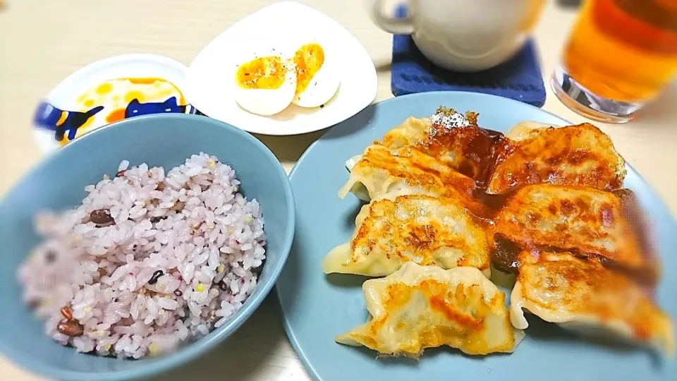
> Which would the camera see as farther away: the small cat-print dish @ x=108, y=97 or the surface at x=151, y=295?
small cat-print dish @ x=108, y=97
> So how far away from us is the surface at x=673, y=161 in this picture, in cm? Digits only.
41.0
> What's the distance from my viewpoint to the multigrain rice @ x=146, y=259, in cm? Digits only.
31.5
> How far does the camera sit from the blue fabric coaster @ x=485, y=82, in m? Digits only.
0.437
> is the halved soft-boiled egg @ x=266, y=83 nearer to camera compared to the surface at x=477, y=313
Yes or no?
No
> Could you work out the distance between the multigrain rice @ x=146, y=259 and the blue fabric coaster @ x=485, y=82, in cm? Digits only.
24.8
